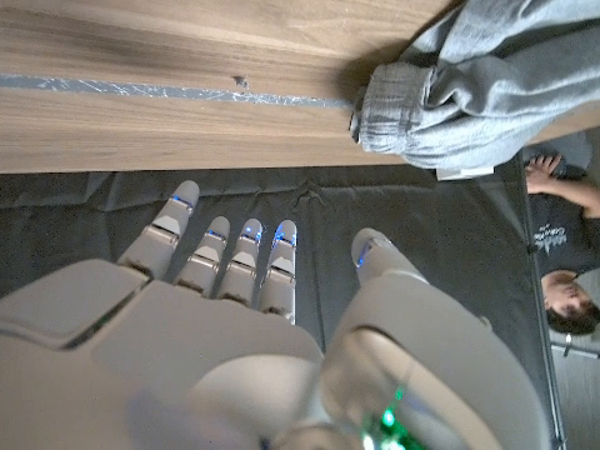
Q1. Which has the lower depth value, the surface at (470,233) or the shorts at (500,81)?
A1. shorts at (500,81)

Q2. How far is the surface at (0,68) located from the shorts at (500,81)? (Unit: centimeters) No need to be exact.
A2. 36

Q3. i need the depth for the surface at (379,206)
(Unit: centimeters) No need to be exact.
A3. 73

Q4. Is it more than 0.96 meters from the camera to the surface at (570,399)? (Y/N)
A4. Y

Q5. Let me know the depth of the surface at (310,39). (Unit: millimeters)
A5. 219

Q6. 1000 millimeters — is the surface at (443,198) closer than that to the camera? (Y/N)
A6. Y

